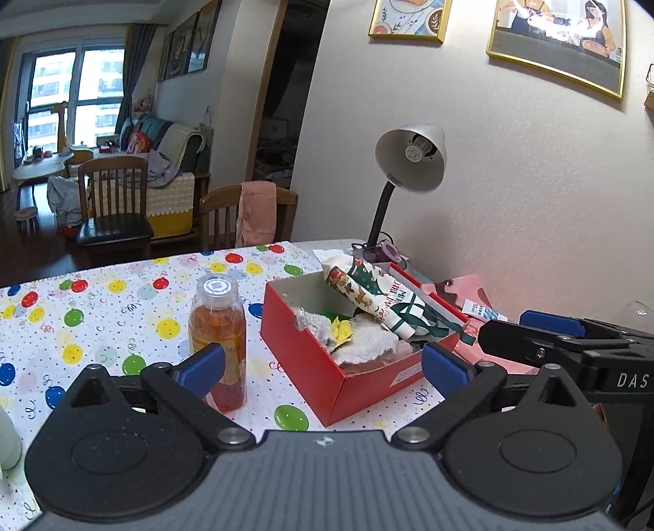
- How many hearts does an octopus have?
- Three hearts.
- The surface at (263, 68) and the red box at (327, 367): which of them is farther from the lens? Tell me briefly.
- I'd go with the surface at (263, 68).
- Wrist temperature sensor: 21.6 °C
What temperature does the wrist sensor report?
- 21.6 °C
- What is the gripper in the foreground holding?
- Nothing.
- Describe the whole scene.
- A table with a colourful spotted cover stands against a pale wall in a home, with a bottle, an open box of fabric items and a lamp on it. Dark robot gripper parts are in the foreground. Behind the table are wooden chairs, a sofa and a bright window.
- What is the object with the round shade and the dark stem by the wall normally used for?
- It is a lamp, used to give light.
